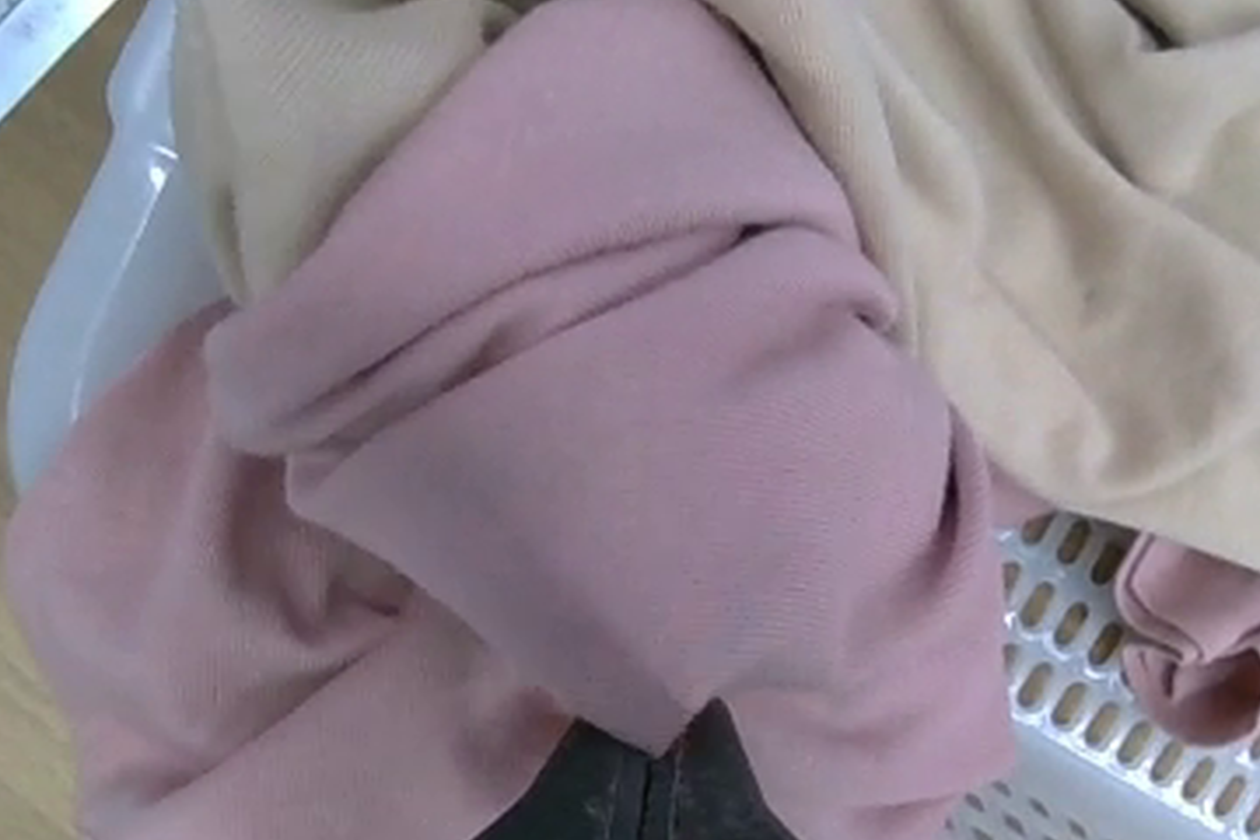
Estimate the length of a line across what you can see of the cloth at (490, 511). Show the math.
Real size ≈ 11.3 cm
Edges: (32, 650), (929, 378)
Apparent size = √((929 - 32)² + (650 - 378)²) = 937 px
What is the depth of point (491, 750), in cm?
15.7
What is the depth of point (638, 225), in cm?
13.9
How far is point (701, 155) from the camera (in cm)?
14.4
